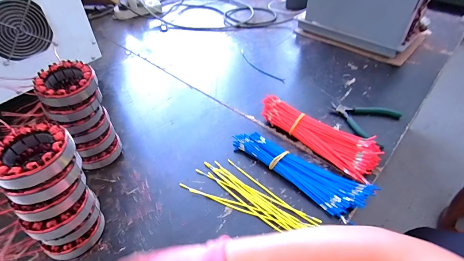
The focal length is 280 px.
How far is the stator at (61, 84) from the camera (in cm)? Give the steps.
Opposite edges: (33, 84), (98, 84)
Actual span parallel to the image plane ≈ 10.4 cm
Apparent span = 98 - 33 = 65 px
Distance = focal length * actual span / apparent span = 280 * 10.4 / 65 = 44.8 cm
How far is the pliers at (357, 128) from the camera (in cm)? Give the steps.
Opposite edges: (330, 111), (399, 119)
Actual span parallel to the image plane ≈ 15.3 cm
Apparent span = sqrt((399 - 330)^2 + (119 - 111)^2) = 69 px
Distance = focal length * actual span / apparent span = 280 * 15.3 / 69 = 62.1 cm
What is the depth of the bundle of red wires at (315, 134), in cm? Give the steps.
Opposite edges: (262, 101), (380, 160)
Actual span parallel to the image plane ≈ 27.0 cm
Apparent span = sqrt((380 - 262)^2 + (160 - 101)^2) = 132 px
Distance = focal length * actual span / apparent span = 280 * 27.0 / 132 = 57.3 cm
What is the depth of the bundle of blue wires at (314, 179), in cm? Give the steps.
Opposite edges: (233, 145), (365, 204)
Actual span parallel to the image plane ≈ 26.7 cm
Apparent span = sqrt((365 - 233)^2 + (204 - 145)^2) = 145 px
Distance = focal length * actual span / apparent span = 280 * 26.7 / 145 = 51.6 cm
